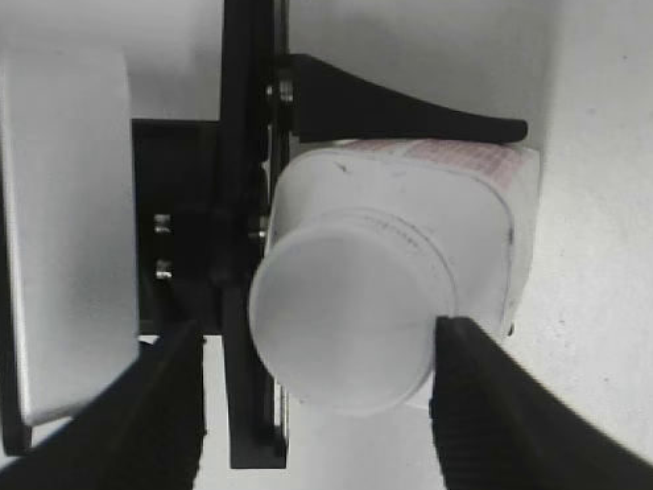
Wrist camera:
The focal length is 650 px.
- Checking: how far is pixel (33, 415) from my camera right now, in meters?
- About 0.125 meters.
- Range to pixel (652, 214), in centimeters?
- About 21.6 centimeters.
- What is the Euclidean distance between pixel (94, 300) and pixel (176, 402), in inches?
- About 1.3 inches.
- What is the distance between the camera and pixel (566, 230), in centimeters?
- About 22.7 centimeters.
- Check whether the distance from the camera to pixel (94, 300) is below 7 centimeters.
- Nope.
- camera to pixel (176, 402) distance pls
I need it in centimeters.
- About 10.1 centimeters.
